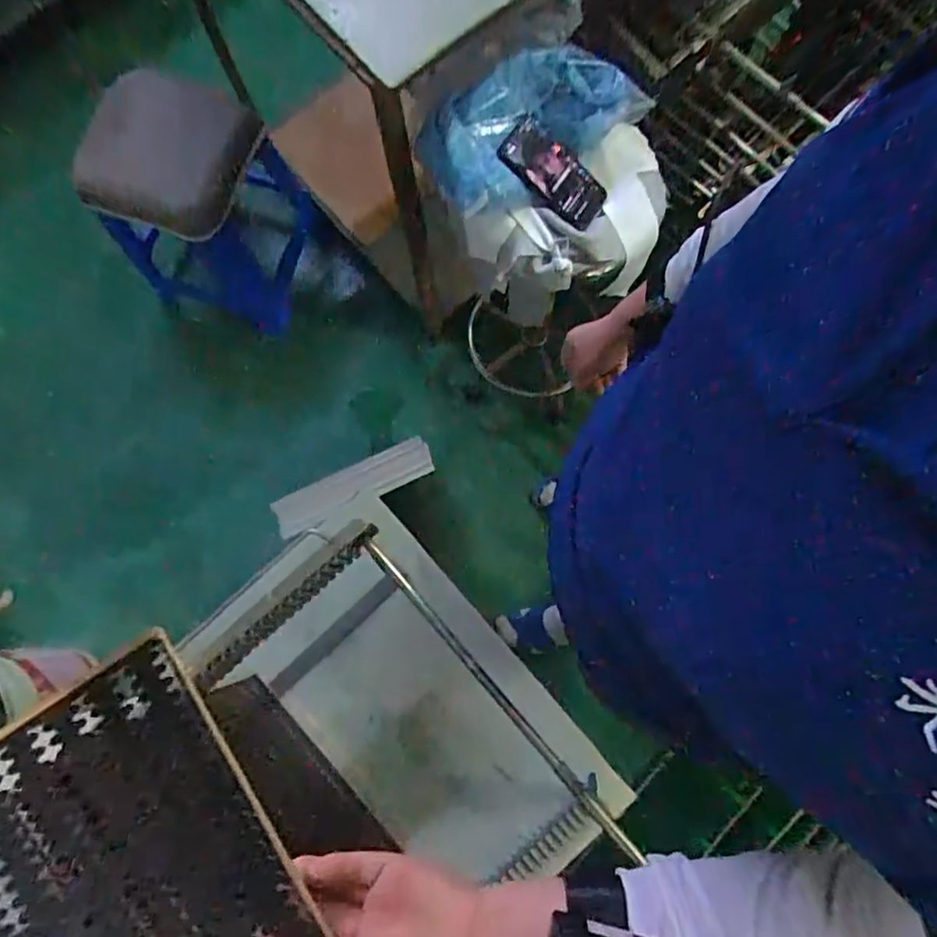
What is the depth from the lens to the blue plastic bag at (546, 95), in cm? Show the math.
Edges: (439, 194), (611, 63)
Physical span across the line of sight ≈ 28.7 cm
Apparent span = √((611 − 439)² + (194 − 63)²) = 216 px
Focal length ≈ 600 px
Distance = focal length × physical span / apparent span = 600 × 28.7 / 216 = 79.7 cm
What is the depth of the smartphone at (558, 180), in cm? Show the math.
Edges: (510, 130), (596, 216)
Physical span across the line of sight ≈ 16.8 cm
Apparent span = √((596 − 510)² + (216 − 130)²) = 122 px
Distance = focal length × physical span / apparent span = 600 × 16.8 / 122 = 82.6 cm
